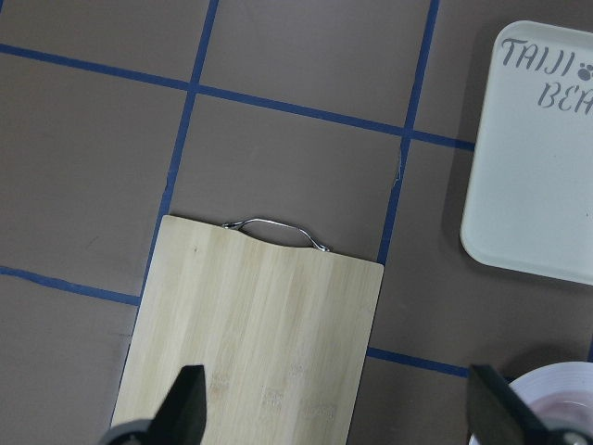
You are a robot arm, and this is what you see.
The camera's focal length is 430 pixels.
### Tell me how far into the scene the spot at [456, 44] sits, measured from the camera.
Estimated at 0.476 meters.

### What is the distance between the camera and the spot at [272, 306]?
Somewhere near 0.455 meters.

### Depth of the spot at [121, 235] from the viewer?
Somewhere near 0.470 meters.

